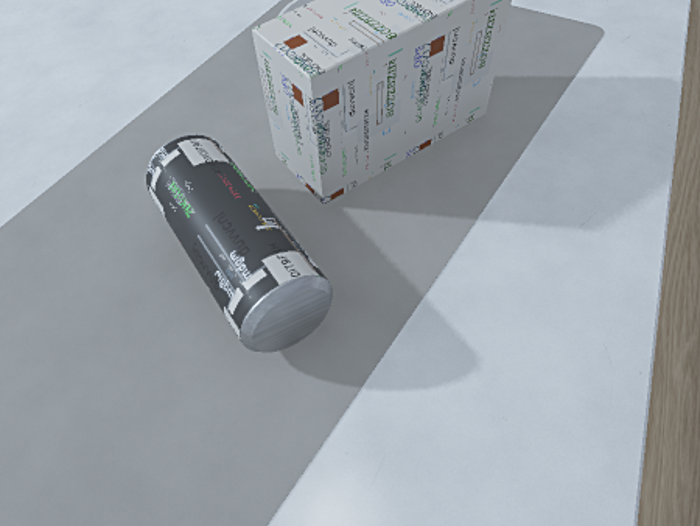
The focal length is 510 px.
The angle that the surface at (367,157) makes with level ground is 90 deg.
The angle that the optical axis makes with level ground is 54 deg.
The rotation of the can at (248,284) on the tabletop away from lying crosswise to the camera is 56 deg.
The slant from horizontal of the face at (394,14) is 0 deg.
